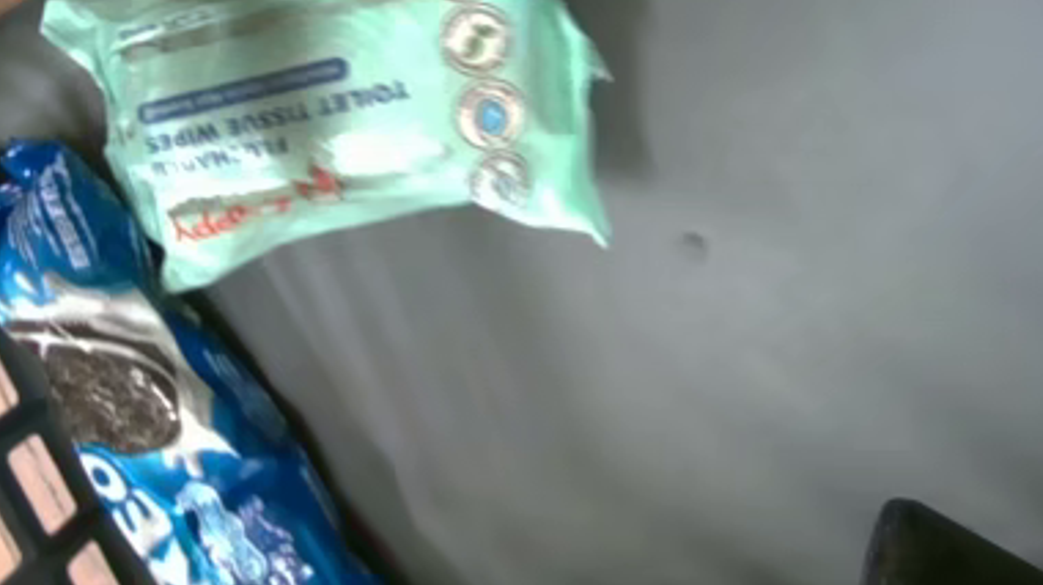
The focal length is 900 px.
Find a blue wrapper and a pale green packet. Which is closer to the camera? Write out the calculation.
Blue wrapper: pixel (215, 503), depth ≈ 22.6 cm
Pale green packet: pixel (344, 72), depth ≈ 18.7 cm
Depths: 18.7 < 22.6
Answer: pale green packet
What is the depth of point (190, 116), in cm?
19.6
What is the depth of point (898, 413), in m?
0.21
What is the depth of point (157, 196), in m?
0.21
